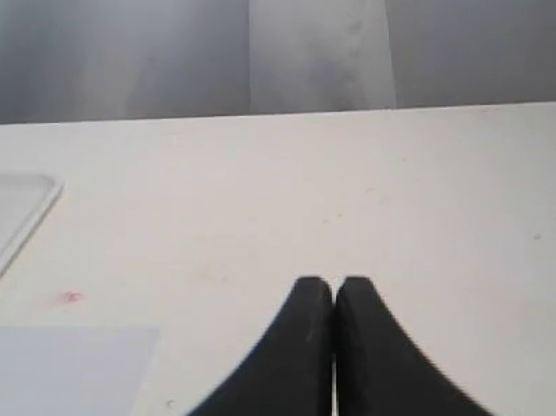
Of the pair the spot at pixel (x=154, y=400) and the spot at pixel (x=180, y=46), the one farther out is the spot at pixel (x=180, y=46).
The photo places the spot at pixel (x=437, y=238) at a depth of 48.1 centimeters.
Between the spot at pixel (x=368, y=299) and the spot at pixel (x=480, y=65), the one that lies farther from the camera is the spot at pixel (x=480, y=65).
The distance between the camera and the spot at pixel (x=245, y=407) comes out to 7.6 centimeters.
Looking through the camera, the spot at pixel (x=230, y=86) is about 79.1 centimeters away.
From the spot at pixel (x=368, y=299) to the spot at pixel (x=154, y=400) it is 29.4 centimeters.
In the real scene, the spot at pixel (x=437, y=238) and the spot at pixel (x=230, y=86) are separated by 38.9 centimeters, point to point.
